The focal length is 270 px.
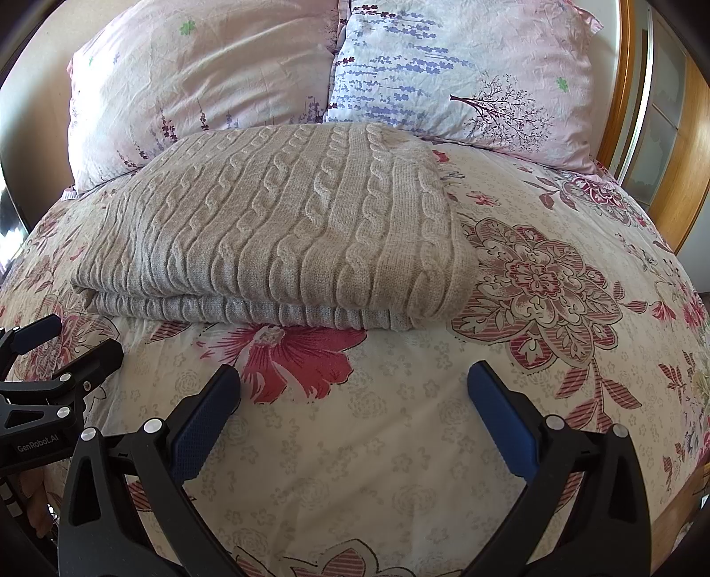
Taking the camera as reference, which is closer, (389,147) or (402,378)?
(402,378)

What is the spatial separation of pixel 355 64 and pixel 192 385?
0.360 m

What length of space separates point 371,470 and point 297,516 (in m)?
0.032

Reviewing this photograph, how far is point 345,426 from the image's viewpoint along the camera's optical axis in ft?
0.307

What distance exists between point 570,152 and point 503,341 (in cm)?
33.7

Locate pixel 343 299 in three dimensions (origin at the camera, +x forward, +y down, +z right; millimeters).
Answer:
(99, 4, -4)

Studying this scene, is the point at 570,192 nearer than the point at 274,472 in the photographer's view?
No

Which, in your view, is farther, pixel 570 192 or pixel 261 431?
pixel 570 192

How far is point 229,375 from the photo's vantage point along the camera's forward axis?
0.098m

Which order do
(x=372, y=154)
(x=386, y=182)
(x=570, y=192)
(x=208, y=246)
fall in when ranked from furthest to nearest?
(x=570, y=192), (x=372, y=154), (x=386, y=182), (x=208, y=246)

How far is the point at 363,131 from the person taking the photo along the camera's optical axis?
193mm

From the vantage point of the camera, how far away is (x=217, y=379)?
0.091 meters

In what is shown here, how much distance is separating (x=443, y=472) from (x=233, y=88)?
411mm

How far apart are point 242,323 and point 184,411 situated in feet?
0.216

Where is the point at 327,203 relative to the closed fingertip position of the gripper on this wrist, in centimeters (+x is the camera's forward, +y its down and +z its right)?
(0.4, -7.9, -1.5)

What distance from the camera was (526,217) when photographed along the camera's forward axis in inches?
7.82

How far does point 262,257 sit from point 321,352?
0.162ft

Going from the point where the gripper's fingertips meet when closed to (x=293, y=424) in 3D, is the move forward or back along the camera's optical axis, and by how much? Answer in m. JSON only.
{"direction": "back", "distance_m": 0.035}

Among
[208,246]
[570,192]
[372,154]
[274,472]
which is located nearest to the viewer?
[274,472]

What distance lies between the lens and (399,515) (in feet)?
0.228

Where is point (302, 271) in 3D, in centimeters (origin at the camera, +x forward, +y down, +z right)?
(9.8, -0.6, -1.9)

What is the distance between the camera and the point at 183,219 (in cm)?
11.9

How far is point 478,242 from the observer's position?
0.171 meters

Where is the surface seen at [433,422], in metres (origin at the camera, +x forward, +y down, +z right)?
(0.093, 0.051, 0.030)

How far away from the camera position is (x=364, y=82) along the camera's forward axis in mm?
260

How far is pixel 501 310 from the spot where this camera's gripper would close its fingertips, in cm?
8.2

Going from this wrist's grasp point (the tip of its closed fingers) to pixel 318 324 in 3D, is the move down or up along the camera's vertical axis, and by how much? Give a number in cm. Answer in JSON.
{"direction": "up", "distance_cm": 2.0}
